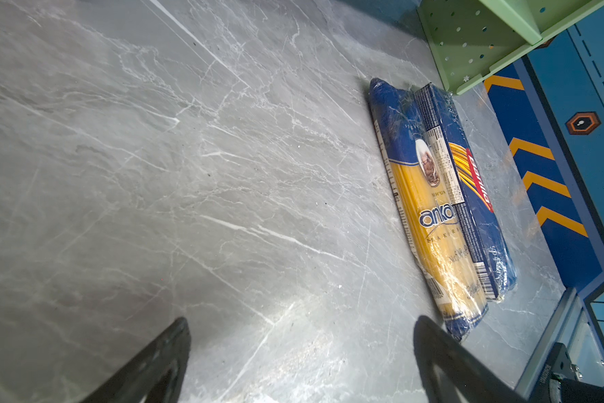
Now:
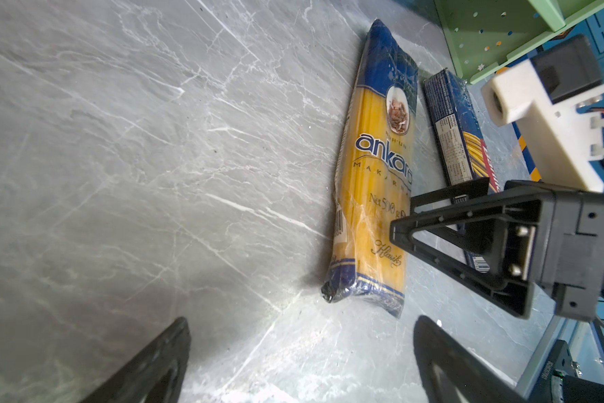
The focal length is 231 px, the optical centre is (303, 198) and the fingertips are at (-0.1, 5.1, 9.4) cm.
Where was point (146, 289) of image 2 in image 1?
[146, 307]
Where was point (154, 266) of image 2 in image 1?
[152, 286]
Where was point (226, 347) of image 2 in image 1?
[221, 360]
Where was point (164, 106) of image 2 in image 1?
[161, 136]
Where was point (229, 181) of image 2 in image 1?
[222, 202]
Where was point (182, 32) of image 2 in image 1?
[176, 66]
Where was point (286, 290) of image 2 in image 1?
[278, 303]
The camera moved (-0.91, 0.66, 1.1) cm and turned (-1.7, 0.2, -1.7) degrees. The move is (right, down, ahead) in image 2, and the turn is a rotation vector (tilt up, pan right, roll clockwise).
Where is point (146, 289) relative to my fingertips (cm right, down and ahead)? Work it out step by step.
Same point in image 1: (146, 307)
Lens distortion: small
Without the rotation = (146, 307) rotated by (1.7, -0.2, 1.7) degrees = (144, 294)
Disparity in y = 294 - 289 = 5 px, too small to triangulate
Estimated depth ~ 12.1 cm
Right of the camera ~ -8.2 cm
Down from the camera ~ 4.5 cm
From the fingertips = (right, down, depth) - fingertips = (-8.2, 4.5, 12.1) - (-0.1, 5.1, 9.4) = (-8.1, -0.6, 2.7) cm
Between the fingers? no
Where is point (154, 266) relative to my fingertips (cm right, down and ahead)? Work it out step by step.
Same point in image 1: (152, 286)
Lens distortion: small
Without the rotation = (152, 286) rotated by (1.7, -0.2, 1.7) degrees = (150, 274)
Disparity in y = 274 - 266 = 8 px, too small to triangulate
Estimated depth ~ 12.5 cm
Right of the camera ~ -8.1 cm
Down from the camera ~ 3.5 cm
From the fingertips = (right, down, depth) - fingertips = (-8.1, 3.5, 12.5) - (-0.1, 5.1, 9.4) = (-8.0, -1.6, 3.1) cm
Between the fingers? no
